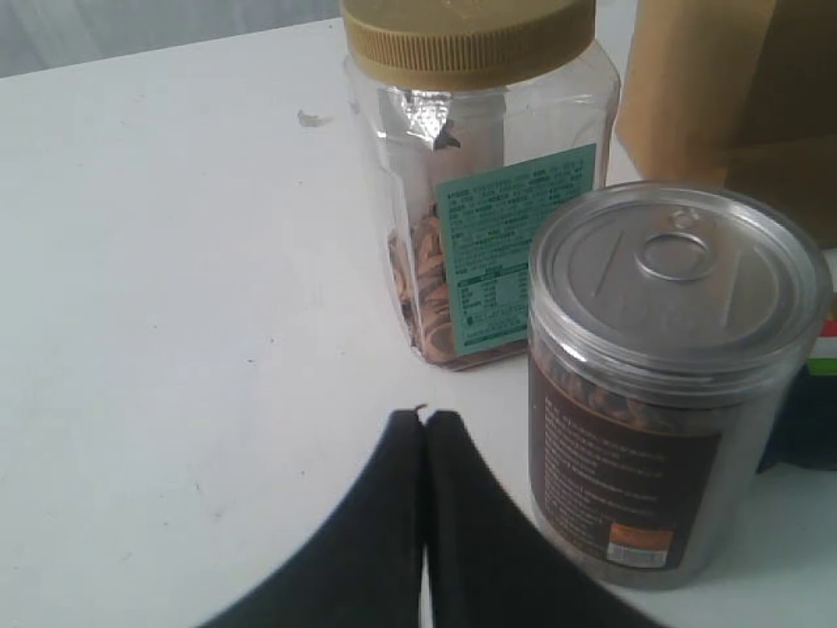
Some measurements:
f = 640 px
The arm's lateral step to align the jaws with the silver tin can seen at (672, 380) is 5.9 cm to the right.
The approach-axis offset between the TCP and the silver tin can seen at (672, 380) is 3.5 cm.
